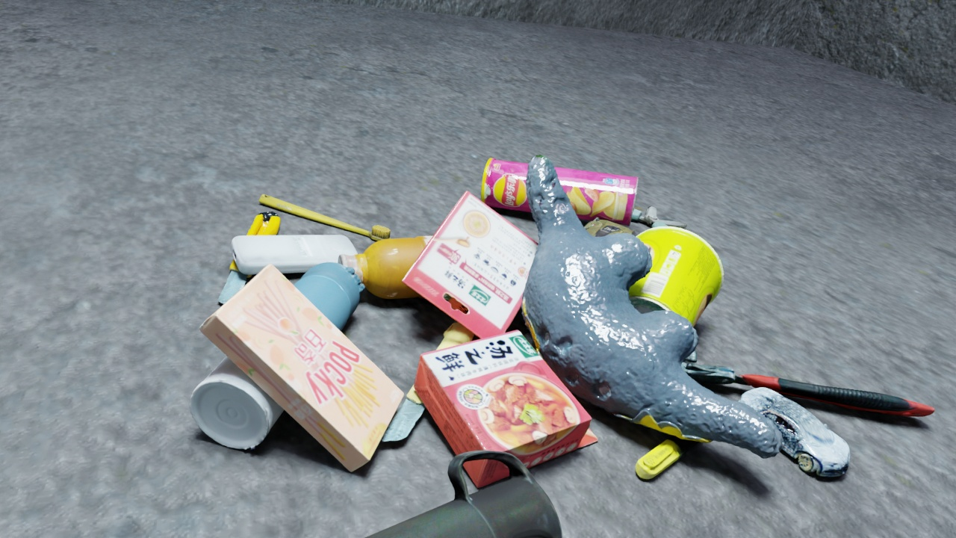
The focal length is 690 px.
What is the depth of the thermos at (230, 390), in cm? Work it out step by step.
Edge pixels: (340, 263), (213, 440)
Physical size across the view ≈ 19.1 cm
Apparent size = √((340 - 213)² + (440 - 263)²) = 218 px
Depth = focal length · physical size / apparent size = 690 · 19.1 / 218 = 60.5 cm
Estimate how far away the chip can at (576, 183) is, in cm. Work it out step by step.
Edge pixels: (481, 182), (634, 202)
Physical size across the view ≈ 21.7 cm
Apparent size = √((634 - 481)² + (202 - 182)²) = 154 px
Depth = focal length · physical size / apparent size = 690 · 21.7 / 154 = 97.2 cm
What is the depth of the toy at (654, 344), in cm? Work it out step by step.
Edge pixels: (536, 155), (742, 447)
Physical size across the view ≈ 33.1 cm
Apparent size = √((742 - 536)² + (447 - 155)²) = 357 px
Depth = focal length · physical size / apparent size = 690 · 33.1 / 357 = 64.0 cm
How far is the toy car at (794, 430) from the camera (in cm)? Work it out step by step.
Edge pixels: (744, 391), (844, 473)
Physical size across the view ≈ 11.6 cm
Apparent size = √((844 - 744)² + (473 - 391)²) = 129 px
Depth = focal length · physical size / apparent size = 690 · 11.6 / 129 = 62.0 cm
